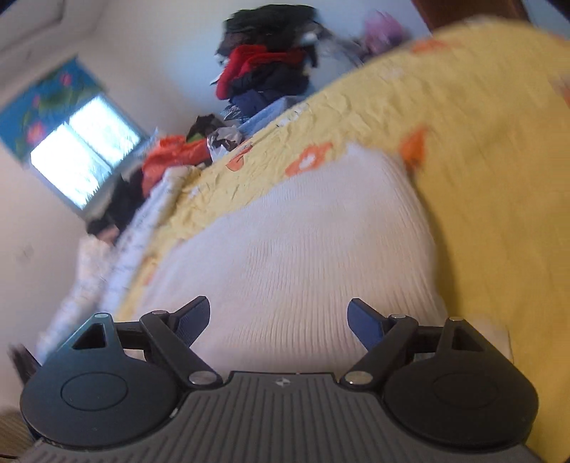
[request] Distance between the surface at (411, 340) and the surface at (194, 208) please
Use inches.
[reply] That's roughly 26.0 in.
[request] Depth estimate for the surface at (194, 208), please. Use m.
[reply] The camera is 0.668 m from the surface at (194, 208).
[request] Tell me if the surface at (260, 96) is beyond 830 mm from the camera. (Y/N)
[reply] Y
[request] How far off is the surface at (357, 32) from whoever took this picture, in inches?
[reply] Maybe 64.0 in.
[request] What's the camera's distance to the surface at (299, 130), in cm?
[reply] Its depth is about 55.2 cm.
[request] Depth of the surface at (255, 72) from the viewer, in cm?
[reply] That's 146.3 cm.
